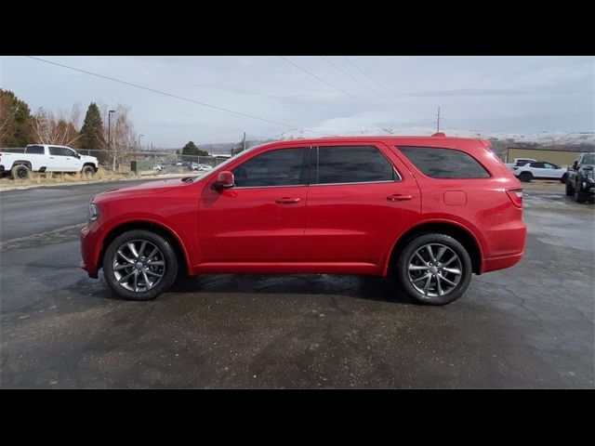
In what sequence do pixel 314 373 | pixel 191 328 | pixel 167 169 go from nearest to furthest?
pixel 314 373 < pixel 191 328 < pixel 167 169

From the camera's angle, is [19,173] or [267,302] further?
[19,173]

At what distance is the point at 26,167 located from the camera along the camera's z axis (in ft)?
62.1

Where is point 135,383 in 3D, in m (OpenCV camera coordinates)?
(-1.14, 1.12, 2.55)

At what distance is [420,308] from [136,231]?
312cm

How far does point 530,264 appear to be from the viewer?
5.59 metres

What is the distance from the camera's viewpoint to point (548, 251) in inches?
252

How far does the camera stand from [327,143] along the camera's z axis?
4.00 metres

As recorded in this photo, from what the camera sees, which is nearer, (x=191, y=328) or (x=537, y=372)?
(x=537, y=372)

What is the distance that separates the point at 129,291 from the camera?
394 centimetres

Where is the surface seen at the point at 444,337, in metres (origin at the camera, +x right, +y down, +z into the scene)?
(1.31, 1.02, 3.24)

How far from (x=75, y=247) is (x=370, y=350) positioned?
18.0 feet

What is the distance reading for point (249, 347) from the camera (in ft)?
9.95

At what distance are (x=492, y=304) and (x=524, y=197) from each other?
14.5 meters

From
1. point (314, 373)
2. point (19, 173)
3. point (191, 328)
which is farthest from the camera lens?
point (19, 173)

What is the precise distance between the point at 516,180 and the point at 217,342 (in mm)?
3489

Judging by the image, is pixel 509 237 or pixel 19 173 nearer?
pixel 509 237

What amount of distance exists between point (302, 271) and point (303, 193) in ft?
2.75

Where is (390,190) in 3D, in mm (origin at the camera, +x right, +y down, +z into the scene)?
(975, -335, 3797)

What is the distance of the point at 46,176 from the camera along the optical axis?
19.8 m

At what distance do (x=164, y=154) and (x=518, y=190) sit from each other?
36.6 m

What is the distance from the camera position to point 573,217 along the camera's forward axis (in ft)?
33.8

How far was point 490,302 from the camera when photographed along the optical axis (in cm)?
405
